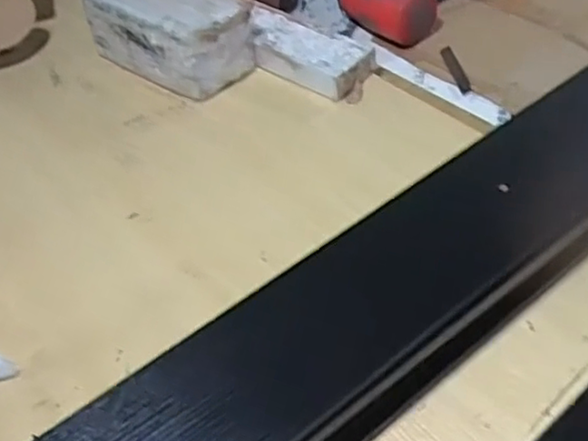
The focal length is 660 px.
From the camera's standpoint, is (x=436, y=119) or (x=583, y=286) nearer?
(x=583, y=286)

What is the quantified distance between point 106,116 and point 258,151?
21.2 centimetres

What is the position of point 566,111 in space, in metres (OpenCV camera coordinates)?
(0.268, -0.108, 0.649)

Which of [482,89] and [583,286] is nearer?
[583,286]

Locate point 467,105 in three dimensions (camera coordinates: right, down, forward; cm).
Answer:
(21.1, -13.9, 79.9)

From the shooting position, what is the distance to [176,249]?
0.67m

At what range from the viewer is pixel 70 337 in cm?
60.8

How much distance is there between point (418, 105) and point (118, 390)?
49.6 cm

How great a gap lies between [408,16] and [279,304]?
504mm

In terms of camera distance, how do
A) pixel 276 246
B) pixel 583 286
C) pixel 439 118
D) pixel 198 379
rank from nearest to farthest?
pixel 198 379, pixel 583 286, pixel 276 246, pixel 439 118

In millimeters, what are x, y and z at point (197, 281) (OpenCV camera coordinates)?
(-94, 59, 647)

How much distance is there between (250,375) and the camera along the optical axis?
0.49 metres

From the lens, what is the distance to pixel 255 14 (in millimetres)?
890

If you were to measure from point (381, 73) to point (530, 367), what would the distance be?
1.446 ft

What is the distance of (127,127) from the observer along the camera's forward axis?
2.672ft

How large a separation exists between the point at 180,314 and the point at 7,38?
76.0 cm

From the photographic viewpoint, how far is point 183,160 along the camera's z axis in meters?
0.77

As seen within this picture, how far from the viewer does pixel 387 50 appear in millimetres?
879

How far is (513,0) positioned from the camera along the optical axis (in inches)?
36.75

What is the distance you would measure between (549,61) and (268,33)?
36.3cm

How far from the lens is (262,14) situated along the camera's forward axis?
2.940ft

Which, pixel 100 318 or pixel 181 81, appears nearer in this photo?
pixel 100 318

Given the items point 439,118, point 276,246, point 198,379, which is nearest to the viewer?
point 198,379
